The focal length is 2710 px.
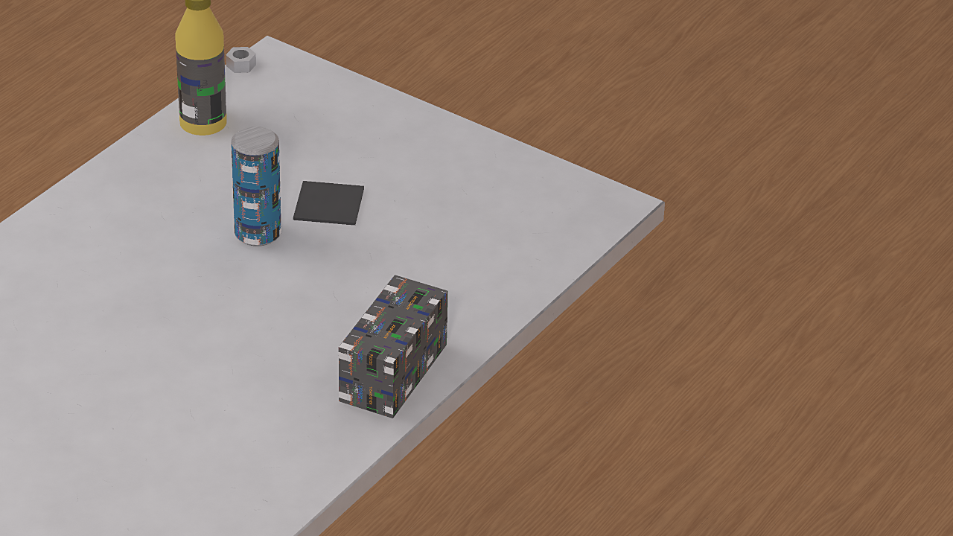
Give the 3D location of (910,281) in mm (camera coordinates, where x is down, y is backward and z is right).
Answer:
(22, -4314, 692)

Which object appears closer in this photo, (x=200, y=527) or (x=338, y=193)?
(x=200, y=527)

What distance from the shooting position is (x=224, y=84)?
3219 millimetres

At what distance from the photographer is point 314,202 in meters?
3.129

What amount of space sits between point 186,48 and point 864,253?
5.127 feet

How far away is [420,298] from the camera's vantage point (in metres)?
2.877

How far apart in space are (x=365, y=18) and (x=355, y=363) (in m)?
2.143

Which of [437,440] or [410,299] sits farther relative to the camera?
[437,440]

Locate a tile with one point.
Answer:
(328, 202)

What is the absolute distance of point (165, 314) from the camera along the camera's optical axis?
116.79 inches

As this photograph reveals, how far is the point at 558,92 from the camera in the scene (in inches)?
185.53

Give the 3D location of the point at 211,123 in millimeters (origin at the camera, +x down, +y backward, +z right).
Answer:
(-172, -3229, -317)

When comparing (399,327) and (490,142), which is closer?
(399,327)

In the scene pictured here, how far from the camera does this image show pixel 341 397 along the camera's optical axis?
2852 millimetres

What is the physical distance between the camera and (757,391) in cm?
409.0

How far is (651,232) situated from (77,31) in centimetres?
114.4

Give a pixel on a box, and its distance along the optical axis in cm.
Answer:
(392,346), 281.3 cm

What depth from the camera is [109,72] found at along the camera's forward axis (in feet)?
15.505

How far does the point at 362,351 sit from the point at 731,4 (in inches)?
90.52
